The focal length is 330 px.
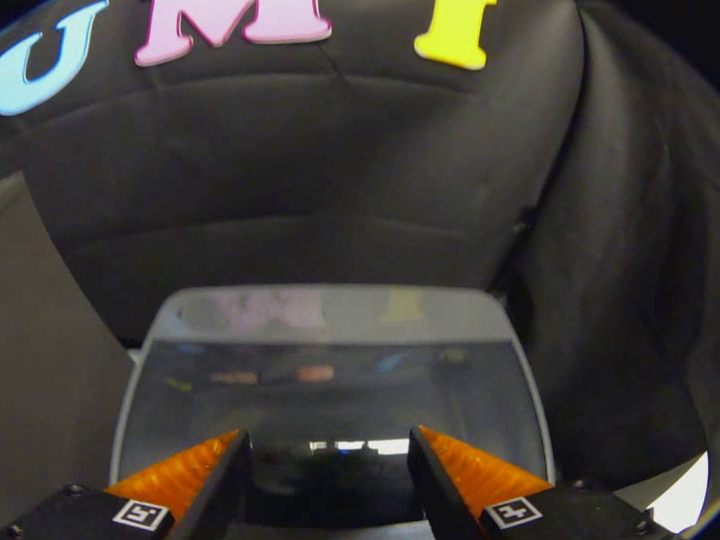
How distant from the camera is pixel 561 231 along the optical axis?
603 millimetres

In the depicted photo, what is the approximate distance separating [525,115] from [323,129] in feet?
1.334

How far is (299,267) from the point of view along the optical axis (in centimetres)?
68.0

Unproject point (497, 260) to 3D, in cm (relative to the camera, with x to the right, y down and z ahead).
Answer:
(34.0, -3.6, 75.8)

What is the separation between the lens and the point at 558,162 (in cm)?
58.6

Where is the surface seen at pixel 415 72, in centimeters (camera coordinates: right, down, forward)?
(10.2, -39.4, 45.6)

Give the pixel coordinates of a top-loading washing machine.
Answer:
(335,536)

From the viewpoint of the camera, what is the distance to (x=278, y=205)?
0.574 meters

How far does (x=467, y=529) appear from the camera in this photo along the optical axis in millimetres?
60

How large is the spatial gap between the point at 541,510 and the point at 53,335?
0.281 meters

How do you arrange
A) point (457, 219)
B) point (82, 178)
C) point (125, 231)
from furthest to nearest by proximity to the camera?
point (457, 219) → point (125, 231) → point (82, 178)

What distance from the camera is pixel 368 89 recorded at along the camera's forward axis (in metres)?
0.464

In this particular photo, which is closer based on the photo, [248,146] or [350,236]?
[248,146]

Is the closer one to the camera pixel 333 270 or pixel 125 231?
pixel 125 231

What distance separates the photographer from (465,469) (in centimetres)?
9.9

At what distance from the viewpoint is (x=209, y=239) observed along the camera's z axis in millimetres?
582

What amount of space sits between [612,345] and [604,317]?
0.207 feet

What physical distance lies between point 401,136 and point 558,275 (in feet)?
1.485
